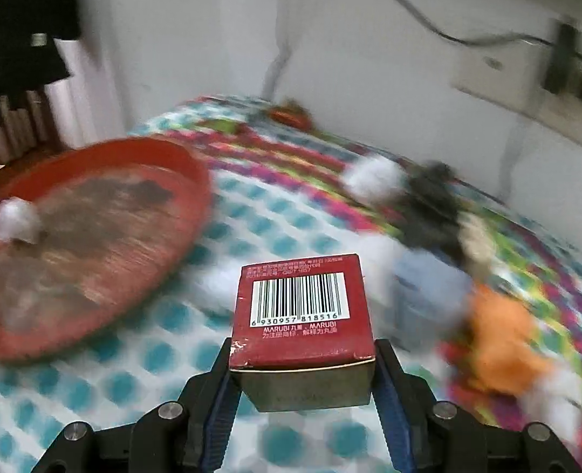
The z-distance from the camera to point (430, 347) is 204 mm.
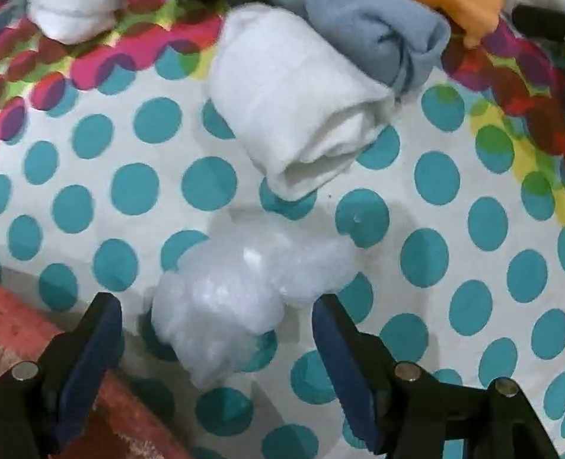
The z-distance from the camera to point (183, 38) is 163 mm.
